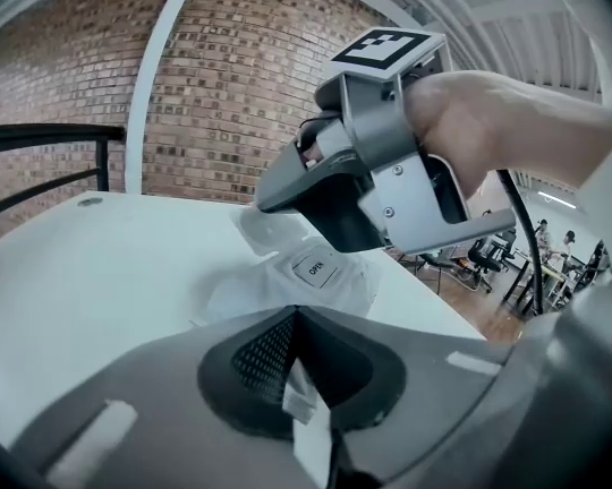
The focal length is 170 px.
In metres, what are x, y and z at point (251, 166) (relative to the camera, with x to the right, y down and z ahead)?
(-0.348, -0.489, 0.979)

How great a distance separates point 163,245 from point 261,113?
99.5cm

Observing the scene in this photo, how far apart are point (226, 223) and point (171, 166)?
885mm

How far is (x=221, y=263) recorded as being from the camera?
9.78 inches

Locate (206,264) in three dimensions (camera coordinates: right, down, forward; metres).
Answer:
(-0.148, 0.032, 0.235)

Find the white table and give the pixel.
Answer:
[83, 279]

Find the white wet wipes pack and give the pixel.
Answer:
[275, 283]

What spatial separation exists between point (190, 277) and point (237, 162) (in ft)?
3.139

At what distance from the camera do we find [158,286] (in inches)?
6.78

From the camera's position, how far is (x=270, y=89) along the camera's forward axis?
77.1 centimetres

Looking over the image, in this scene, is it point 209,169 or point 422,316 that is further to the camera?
point 209,169

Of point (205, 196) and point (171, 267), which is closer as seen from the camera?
point (171, 267)

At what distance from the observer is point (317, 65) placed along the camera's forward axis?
757 millimetres

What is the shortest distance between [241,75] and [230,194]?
2.465ft

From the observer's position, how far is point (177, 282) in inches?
7.48

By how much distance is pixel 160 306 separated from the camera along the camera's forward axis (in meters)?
0.156

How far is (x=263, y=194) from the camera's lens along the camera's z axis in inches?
5.76

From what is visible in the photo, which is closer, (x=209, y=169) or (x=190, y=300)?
(x=190, y=300)

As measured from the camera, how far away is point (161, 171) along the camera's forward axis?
31.11 inches
